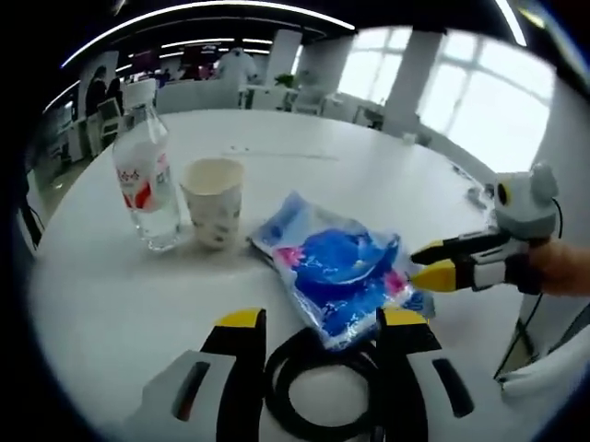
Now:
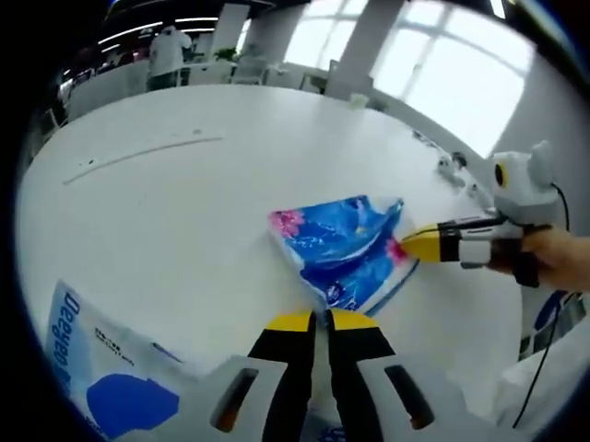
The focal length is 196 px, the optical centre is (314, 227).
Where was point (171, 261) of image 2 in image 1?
[343, 203]
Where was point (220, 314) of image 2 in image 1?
[368, 222]
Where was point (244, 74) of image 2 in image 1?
[304, 101]
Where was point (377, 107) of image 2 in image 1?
[423, 142]
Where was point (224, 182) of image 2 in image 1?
[352, 181]
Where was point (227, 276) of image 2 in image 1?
[367, 212]
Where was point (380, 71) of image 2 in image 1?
[425, 107]
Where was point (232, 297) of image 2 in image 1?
[371, 218]
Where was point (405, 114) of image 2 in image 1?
[447, 149]
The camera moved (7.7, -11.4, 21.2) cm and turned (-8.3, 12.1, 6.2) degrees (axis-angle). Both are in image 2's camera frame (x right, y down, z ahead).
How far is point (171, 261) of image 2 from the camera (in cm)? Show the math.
Match in image 1: (343, 203)
Lens distortion: too large to triangulate
Depth by eye ≈ 11.3 cm
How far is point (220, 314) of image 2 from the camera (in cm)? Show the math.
Match in image 1: (368, 222)
Lens distortion: too large to triangulate
Depth by eye ≈ 10.4 cm
